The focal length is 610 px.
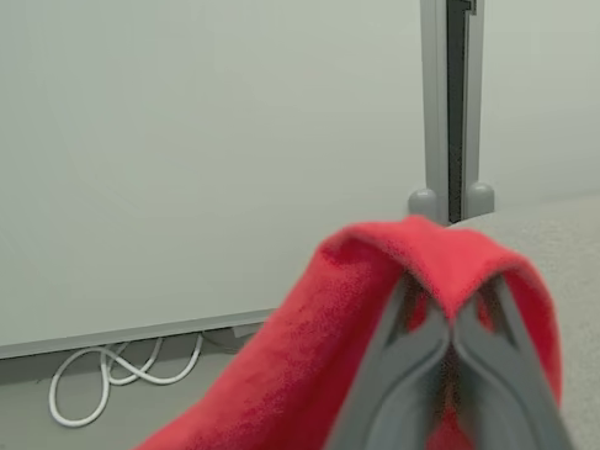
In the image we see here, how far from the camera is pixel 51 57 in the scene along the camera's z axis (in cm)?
72.4

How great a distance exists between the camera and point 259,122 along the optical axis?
2.479 ft

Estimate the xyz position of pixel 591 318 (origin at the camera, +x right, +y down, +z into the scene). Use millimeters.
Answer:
(178, 59, 342)

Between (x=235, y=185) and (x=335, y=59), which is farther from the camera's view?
(x=235, y=185)

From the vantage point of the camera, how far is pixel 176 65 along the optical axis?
2.377 feet

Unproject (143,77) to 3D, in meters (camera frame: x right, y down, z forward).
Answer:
(-0.170, -0.166, 0.733)

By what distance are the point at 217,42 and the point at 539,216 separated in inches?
16.44

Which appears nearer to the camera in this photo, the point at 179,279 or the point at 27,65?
the point at 27,65

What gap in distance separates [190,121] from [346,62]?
0.642ft

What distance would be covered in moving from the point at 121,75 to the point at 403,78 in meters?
0.316

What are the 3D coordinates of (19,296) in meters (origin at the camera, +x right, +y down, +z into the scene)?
(-0.351, 0.092, 0.874)

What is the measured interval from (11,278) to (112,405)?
0.208 m

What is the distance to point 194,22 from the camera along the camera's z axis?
0.702 meters

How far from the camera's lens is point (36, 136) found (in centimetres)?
76.8

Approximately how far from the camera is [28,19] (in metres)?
0.705

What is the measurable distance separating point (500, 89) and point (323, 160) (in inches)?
9.60

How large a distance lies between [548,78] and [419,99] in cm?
17.0

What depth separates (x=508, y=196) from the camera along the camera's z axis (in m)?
0.799

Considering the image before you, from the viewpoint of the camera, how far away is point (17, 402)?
92.7 cm

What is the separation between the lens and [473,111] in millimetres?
745
